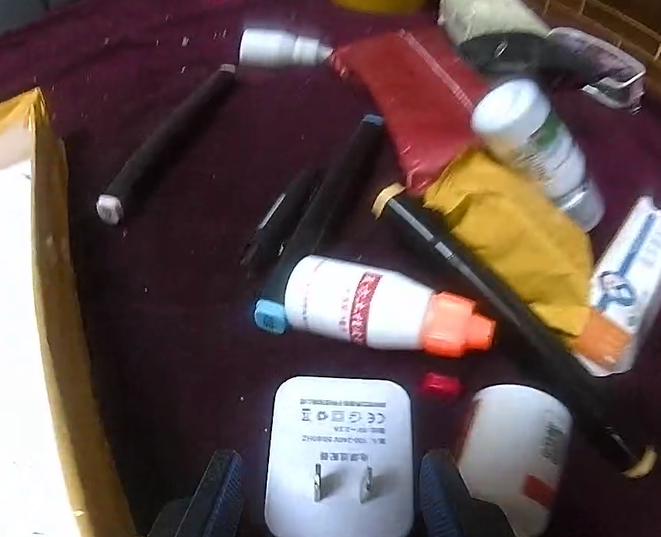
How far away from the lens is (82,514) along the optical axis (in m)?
0.085

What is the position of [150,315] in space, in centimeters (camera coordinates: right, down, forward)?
(-7.0, 1.7, 17.2)

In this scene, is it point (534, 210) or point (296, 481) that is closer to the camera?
point (296, 481)

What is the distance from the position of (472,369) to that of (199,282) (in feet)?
0.365

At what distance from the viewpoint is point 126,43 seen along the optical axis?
0.350 m

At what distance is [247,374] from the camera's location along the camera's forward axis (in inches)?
6.21

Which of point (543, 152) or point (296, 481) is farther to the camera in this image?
point (543, 152)

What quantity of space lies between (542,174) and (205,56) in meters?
0.262

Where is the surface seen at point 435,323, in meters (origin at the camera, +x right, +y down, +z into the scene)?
(0.033, 0.017, 0.144)

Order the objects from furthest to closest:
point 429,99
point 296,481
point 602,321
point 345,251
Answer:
1. point 429,99
2. point 345,251
3. point 602,321
4. point 296,481

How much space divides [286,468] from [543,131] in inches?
6.40

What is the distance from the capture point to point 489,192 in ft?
0.544

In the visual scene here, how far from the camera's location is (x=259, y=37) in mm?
299

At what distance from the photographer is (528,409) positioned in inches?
4.77

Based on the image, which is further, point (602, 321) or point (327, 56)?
point (327, 56)

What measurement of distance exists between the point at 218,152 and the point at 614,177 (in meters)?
0.239

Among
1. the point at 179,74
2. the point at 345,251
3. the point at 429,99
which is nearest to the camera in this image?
the point at 345,251

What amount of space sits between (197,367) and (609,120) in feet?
1.130

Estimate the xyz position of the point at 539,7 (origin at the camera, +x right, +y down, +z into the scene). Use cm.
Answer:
(47.2, -62.5, 88.8)

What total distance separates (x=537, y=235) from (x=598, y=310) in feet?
0.134

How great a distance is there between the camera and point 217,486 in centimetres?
9.2

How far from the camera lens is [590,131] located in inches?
11.51

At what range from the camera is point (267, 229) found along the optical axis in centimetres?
19.2
